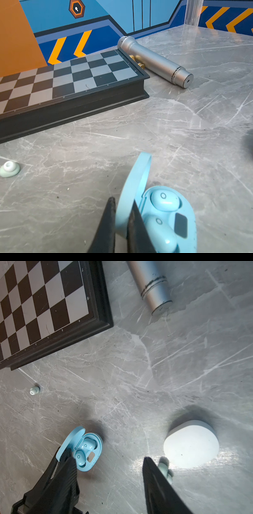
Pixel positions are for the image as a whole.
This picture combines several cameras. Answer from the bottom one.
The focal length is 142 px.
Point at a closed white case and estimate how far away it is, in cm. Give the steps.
Pixel: (191, 444)
Edges: (164, 455), (215, 434)
Apparent span = sqrt((215 - 164)^2 + (455 - 434)^2) = 55 px
Real span: about 6.0 cm
Distance = focal length * real span / apparent span = 142 * 6.0 / 55 = 15.5 cm
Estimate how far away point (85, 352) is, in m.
0.25
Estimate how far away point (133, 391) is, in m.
0.21
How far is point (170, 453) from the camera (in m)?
0.17
